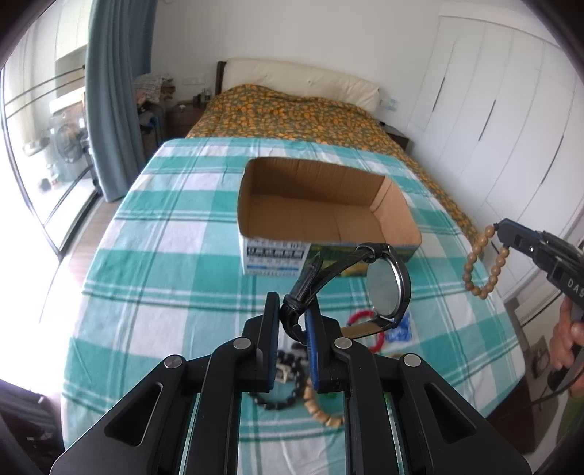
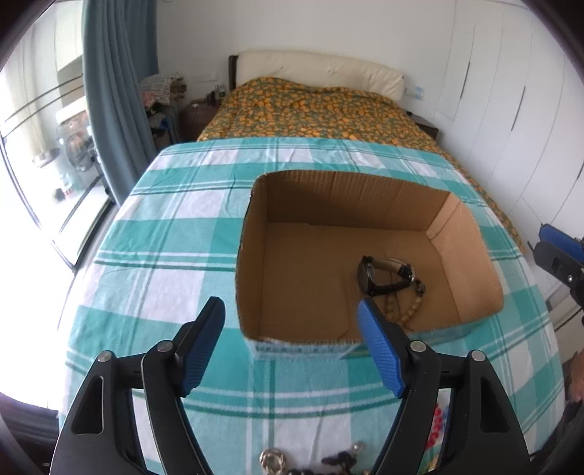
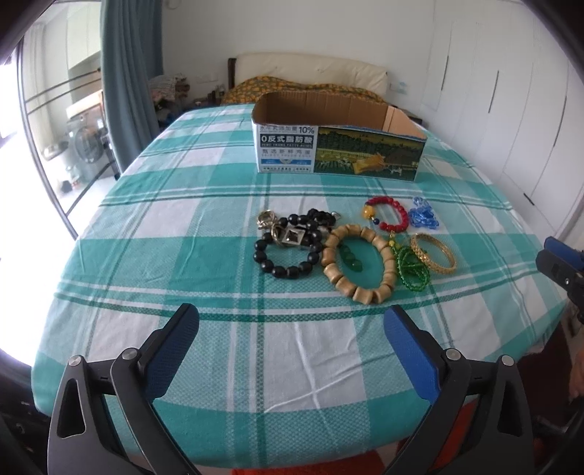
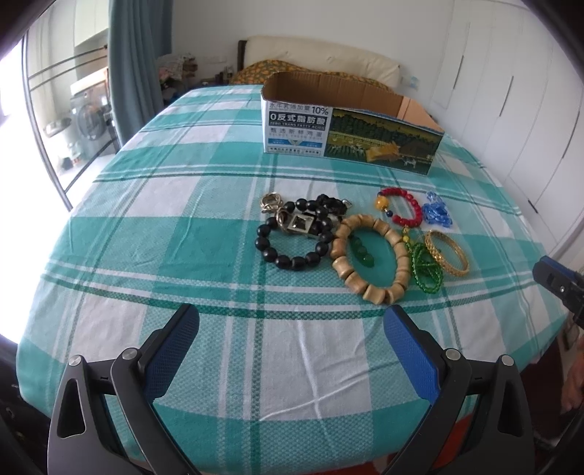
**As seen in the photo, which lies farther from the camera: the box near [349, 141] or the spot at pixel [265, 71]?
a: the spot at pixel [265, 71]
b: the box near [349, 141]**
a

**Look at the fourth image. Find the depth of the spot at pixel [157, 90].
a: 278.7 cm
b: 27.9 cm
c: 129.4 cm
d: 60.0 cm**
c

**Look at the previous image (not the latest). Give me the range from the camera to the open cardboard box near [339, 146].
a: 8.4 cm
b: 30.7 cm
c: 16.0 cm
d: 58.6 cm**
b

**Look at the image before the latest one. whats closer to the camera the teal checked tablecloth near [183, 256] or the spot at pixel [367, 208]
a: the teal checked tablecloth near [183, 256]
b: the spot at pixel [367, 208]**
a

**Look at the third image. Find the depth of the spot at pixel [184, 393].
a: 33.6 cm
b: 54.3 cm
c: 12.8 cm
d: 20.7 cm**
c

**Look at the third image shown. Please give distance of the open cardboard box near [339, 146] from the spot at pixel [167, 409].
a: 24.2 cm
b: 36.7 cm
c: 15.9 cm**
b

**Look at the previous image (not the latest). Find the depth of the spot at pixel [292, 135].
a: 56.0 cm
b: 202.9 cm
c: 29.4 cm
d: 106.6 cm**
c

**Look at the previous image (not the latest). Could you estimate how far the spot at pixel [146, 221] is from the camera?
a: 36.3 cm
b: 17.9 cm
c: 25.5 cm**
c

